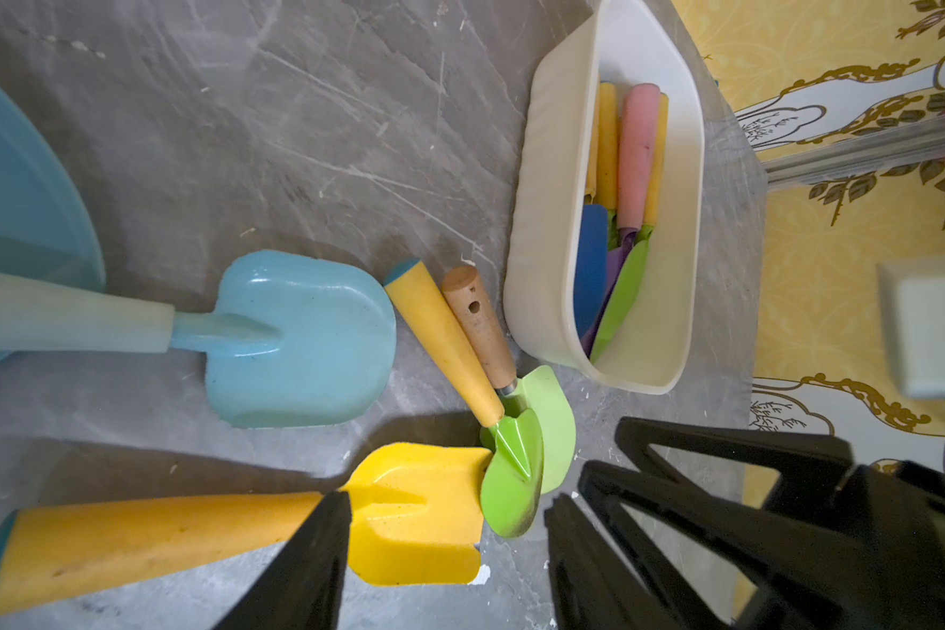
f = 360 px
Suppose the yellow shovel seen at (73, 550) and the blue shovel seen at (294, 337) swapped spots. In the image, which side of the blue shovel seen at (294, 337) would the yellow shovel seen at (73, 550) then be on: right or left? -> Right.
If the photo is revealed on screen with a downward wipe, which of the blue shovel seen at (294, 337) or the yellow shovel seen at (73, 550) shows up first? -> The blue shovel.
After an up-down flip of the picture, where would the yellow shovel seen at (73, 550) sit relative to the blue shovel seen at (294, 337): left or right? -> Left.
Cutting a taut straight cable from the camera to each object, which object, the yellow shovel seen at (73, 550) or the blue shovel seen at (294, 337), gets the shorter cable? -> The yellow shovel.
